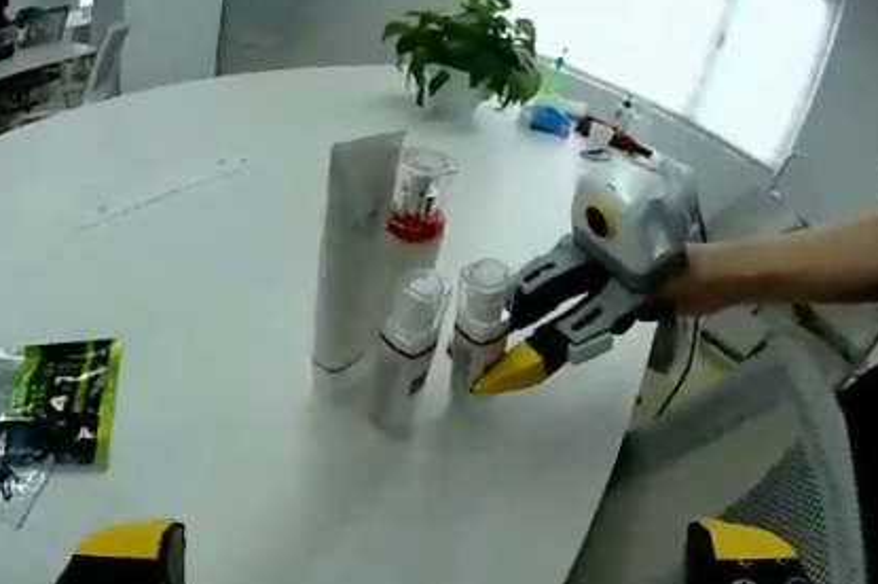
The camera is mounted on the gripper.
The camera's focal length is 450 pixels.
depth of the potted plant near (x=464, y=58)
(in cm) Around 87.4 centimetres.
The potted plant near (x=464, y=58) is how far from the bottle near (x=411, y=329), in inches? They're about 34.5 inches apart.
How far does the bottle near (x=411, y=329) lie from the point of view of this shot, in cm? Depth: 24.8 centimetres.
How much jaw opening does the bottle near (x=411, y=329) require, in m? 0.031 metres, roughly.
